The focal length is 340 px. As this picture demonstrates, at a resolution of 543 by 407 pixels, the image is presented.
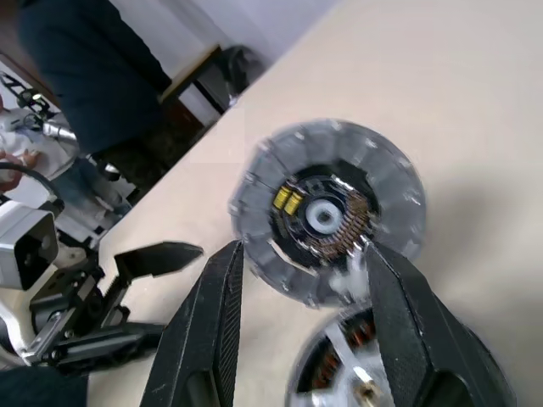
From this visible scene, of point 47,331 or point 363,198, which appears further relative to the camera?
point 47,331

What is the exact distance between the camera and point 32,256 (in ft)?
0.684

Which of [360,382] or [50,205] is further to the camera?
[50,205]

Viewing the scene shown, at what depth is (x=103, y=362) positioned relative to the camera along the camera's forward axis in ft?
0.665

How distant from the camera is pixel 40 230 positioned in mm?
213

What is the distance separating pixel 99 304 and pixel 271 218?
0.173 metres

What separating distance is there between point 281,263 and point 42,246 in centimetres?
16.8

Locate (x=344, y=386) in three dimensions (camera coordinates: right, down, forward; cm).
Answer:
(2.9, 7.0, 12.5)

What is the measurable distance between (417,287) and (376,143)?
0.072 m

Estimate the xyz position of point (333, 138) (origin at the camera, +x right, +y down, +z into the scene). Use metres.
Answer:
(0.027, -0.026, 0.138)

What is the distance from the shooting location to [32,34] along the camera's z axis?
3.081 ft

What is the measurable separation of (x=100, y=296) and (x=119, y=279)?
0.024 meters

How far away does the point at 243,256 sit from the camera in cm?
9.9

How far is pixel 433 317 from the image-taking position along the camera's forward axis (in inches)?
2.67

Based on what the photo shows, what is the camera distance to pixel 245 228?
0.491ft

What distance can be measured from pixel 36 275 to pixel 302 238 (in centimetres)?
18.0

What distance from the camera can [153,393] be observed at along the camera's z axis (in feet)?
0.192

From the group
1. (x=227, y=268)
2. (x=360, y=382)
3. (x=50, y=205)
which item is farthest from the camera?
(x=50, y=205)

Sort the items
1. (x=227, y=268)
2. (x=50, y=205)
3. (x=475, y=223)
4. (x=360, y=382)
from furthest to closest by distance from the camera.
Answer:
(x=50, y=205) > (x=475, y=223) > (x=360, y=382) > (x=227, y=268)

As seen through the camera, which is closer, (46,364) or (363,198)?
(363,198)

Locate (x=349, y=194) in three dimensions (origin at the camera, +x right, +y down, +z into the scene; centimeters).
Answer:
(3.5, -0.3, 14.2)

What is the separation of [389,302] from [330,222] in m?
0.065

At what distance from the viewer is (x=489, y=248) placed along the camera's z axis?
158 millimetres
